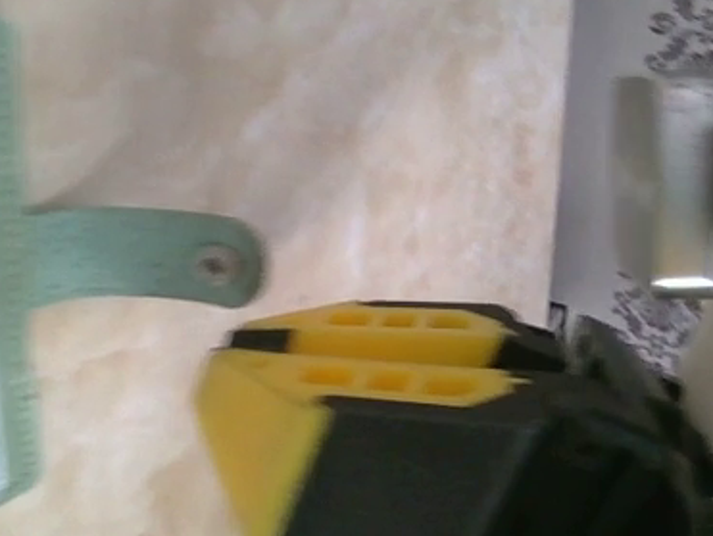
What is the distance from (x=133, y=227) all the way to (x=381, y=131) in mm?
137

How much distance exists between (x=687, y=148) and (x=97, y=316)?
134 mm

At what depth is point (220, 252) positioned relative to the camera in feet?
0.55

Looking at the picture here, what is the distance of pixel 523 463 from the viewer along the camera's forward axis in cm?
12.9

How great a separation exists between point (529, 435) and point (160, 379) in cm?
11.6

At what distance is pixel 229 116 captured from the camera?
0.679 ft

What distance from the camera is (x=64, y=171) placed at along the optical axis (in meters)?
0.16

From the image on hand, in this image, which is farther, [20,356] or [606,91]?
[606,91]

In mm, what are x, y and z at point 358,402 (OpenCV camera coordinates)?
(0, 24, 134)

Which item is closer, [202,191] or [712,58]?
[202,191]

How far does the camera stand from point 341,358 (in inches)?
6.69

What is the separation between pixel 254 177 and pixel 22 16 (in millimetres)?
89

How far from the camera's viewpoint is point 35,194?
0.518ft

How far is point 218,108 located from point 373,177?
96mm

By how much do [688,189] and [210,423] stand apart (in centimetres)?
10.1

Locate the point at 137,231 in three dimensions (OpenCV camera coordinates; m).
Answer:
(-0.049, -0.008, 0.167)

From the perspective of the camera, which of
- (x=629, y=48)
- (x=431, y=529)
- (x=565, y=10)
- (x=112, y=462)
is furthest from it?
(x=629, y=48)

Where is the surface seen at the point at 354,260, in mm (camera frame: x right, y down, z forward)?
(-1, -3, 288)

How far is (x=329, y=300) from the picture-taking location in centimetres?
27.9

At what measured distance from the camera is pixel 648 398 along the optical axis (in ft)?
0.50

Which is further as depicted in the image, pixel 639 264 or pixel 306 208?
pixel 306 208

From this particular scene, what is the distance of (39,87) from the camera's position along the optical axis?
15.3 cm

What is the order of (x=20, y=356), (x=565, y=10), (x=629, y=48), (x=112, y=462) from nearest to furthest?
(x=20, y=356), (x=112, y=462), (x=565, y=10), (x=629, y=48)
